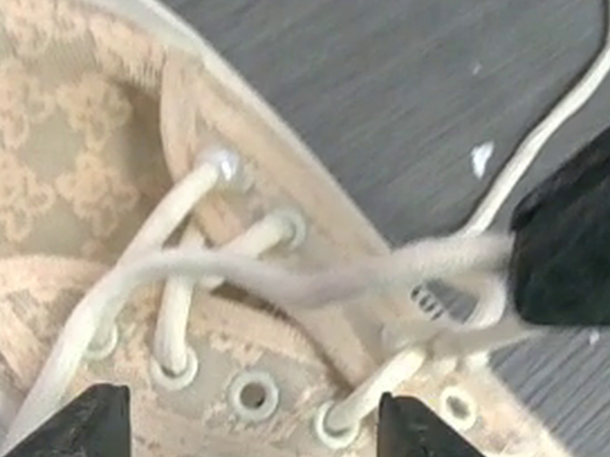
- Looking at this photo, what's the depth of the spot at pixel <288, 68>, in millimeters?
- 261 mm
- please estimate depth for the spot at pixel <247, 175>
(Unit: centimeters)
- 19.5 cm
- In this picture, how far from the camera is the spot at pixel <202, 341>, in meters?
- 0.178 m
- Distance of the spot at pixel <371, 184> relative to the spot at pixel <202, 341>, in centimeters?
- 10.0 cm
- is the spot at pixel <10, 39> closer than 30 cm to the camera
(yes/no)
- Yes
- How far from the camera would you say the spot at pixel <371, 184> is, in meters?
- 0.265 m
